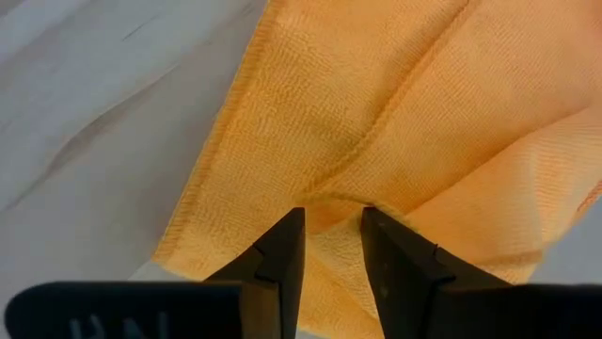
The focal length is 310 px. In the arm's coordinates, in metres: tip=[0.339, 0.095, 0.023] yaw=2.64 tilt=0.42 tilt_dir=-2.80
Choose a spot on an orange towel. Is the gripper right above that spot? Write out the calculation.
Orange towel: pixel (412, 106)
Spot straight below the gripper: (317, 218)
Gap right in the picture ≈ 0.041 m
Gap up in the picture ≈ 0.045 m
Picture right, in the arm's axes = (cos(yaw), sin(yaw)) = (cos(2.64), sin(2.64)) = (-0.877, 0.481)
Picture up, in the arm's axes = (-sin(yaw), cos(yaw)) = (-0.481, -0.877)
Move = gap right · picture right + gap up · picture up = 0.041 · (-0.877, 0.481) + 0.045 · (-0.481, -0.877) = (-0.058, -0.020) m
New position = tip + move = (0.339, 0.095) + (-0.058, -0.020) = (0.281, 0.075) m
Length of the move = √((-0.058)² + (-0.020)²) = 0.061 m
Lined up (within 0.02 m)? 0.061 ≥ 0.02, so no
